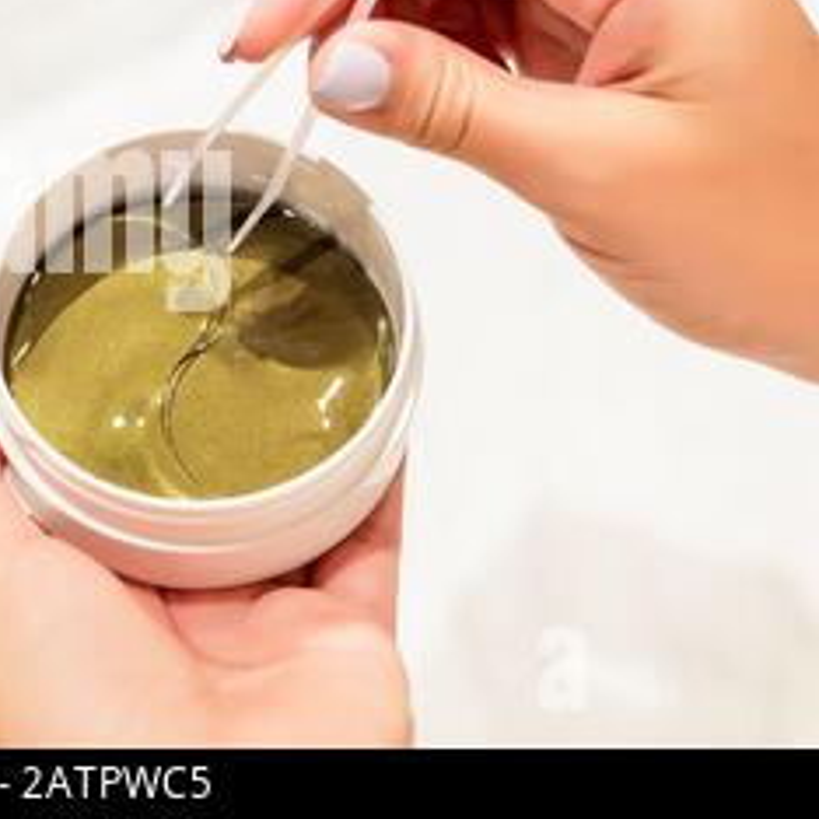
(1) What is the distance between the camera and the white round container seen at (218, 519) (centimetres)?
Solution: Roughly 55.3 cm.
